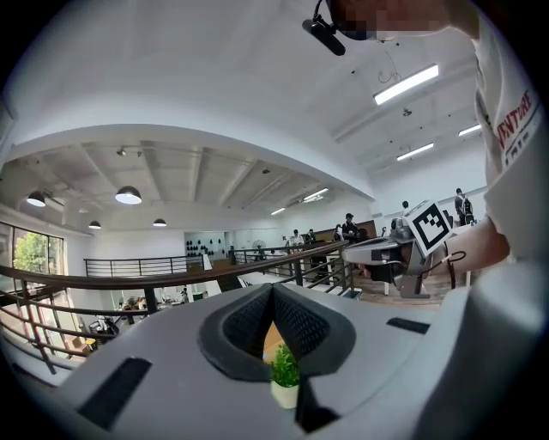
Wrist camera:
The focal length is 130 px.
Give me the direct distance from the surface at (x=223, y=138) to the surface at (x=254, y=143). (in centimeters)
33.1 centimeters
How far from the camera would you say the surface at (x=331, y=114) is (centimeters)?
I'd estimate 235.9 centimeters.
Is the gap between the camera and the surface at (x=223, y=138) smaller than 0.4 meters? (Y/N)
N
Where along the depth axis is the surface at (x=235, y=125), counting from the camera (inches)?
46.4 inches, roughly.
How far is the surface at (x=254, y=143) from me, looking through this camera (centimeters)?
It's roughly 126.4 centimeters from the lens.
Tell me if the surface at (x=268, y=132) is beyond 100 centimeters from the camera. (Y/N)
Y
